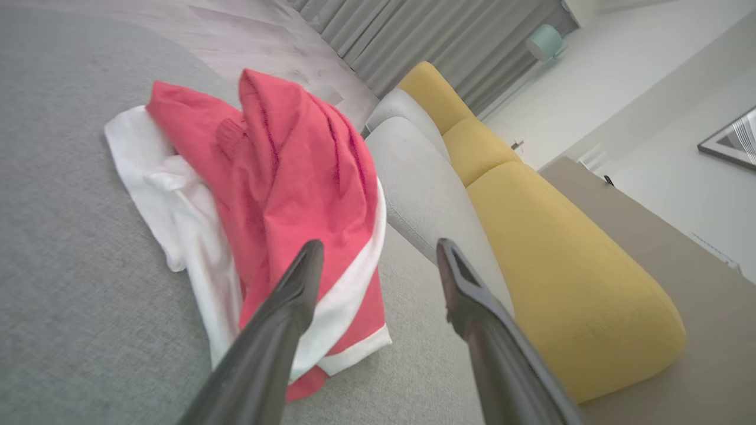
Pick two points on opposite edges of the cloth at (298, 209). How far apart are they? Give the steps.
Actual size ≈ 9.7 cm
Edges: (229, 239), (376, 176)
Size in the image = √((376 - 229)² + (239 - 176)²) = 160 px
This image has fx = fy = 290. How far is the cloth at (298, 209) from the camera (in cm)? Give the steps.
Distance from the camera = focal length × actual size / size in the image = 290 × 9.7 / 160 = 17.6 cm
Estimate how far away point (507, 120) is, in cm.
270.6
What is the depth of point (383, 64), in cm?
324.6
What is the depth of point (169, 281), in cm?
15.8
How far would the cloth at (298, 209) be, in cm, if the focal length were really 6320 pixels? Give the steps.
Distance from the camera = focal length × actual size / size in the image = 6320 × 9.7 / 160 = 383.1 cm
